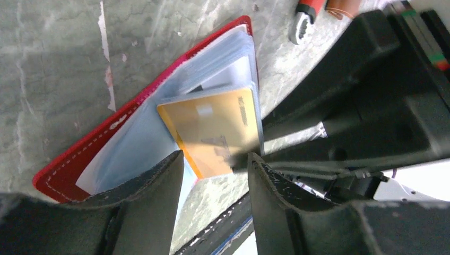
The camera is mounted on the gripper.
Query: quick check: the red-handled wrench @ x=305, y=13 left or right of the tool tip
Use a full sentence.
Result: Relative to the end effector, the red-handled wrench @ x=305, y=13 falls on the right.
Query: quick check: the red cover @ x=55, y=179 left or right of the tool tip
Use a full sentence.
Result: Relative to the end effector, the red cover @ x=55, y=179 falls on the left.
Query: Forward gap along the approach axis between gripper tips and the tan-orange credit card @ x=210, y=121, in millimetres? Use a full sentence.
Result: In the gripper's forward direction, the gap from the tips to the tan-orange credit card @ x=210, y=121 measures 10 mm.
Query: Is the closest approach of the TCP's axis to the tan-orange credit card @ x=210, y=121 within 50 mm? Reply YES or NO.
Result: YES
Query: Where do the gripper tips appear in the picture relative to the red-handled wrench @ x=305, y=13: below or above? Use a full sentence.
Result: The gripper tips appear below the red-handled wrench @ x=305, y=13 in the picture.
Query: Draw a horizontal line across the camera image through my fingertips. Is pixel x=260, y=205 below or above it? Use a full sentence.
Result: In the camera image, pixel x=260, y=205 is below the fingertips.
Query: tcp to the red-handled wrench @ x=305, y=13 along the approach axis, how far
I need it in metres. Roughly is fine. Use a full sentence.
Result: Looking down the gripper's axis, the fingertips are behind the red-handled wrench @ x=305, y=13 by 0.15 m.
